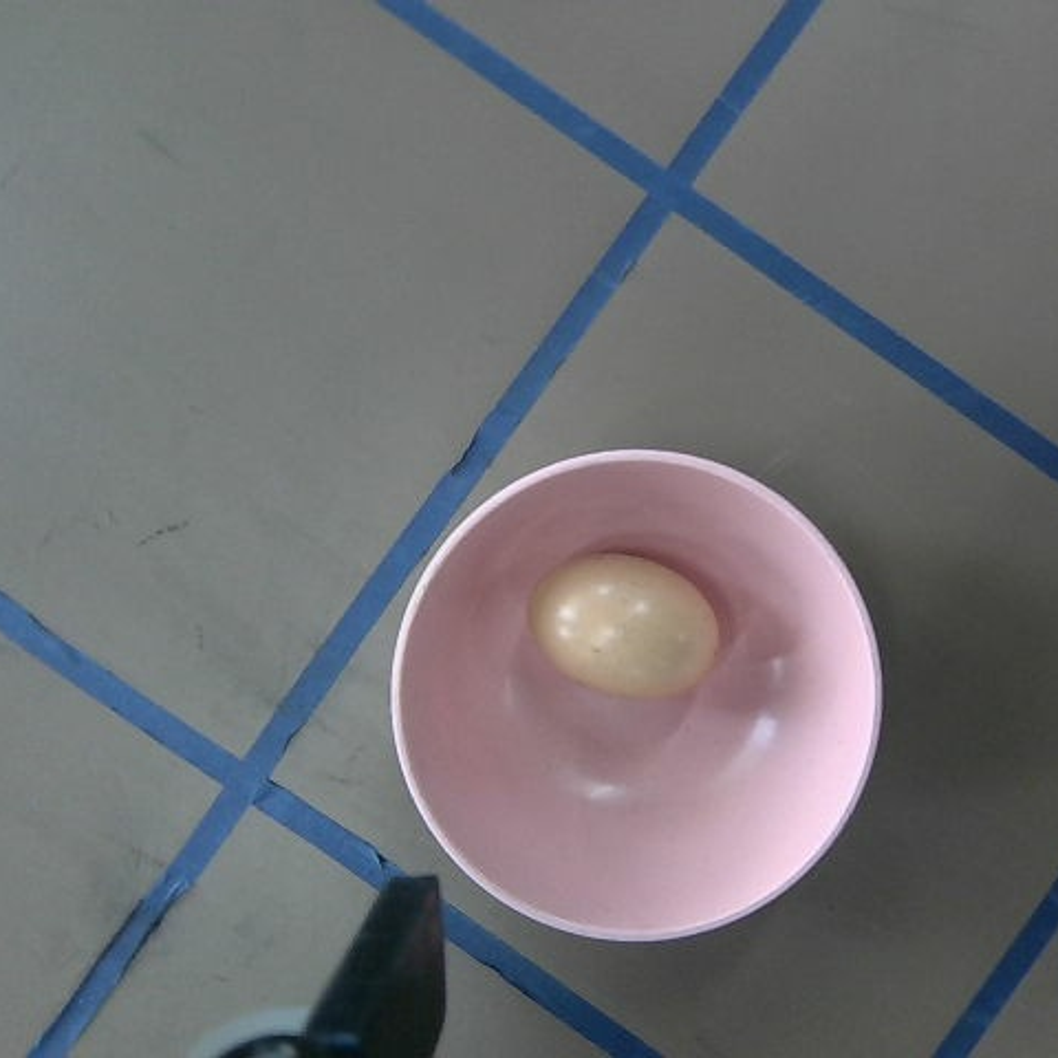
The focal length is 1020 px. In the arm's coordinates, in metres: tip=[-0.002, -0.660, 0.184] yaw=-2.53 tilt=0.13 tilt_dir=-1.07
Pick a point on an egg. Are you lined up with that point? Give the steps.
Egg: at (624, 627)
Where the gripper would land: (699, 726)
Gap right in the image ≈ -0.023 m
Gap up in the image ≈ 0.033 m
Image right, in the arm's axes = (cos(yaw), sin(yaw)) = (cos(-2.53), sin(-2.53)) = (-0.819, -0.574)
Image up, in the arm's axes = (-sin(yaw), cos(yaw)) = (0.574, -0.819)
Move = gap right × image right + gap up × image up = -0.023 × (-0.819, -0.574) + 0.033 × (0.574, -0.819) = (0.038, -0.014) m
New position = tip + move = (-0.002, -0.660) + (0.038, -0.014) = (0.036, -0.674) m
Distance to move = √(0.038² + (-0.014)²) = 0.040 m
Lined up (within 0.02 m)? 0.040 ≥ 0.02, so no
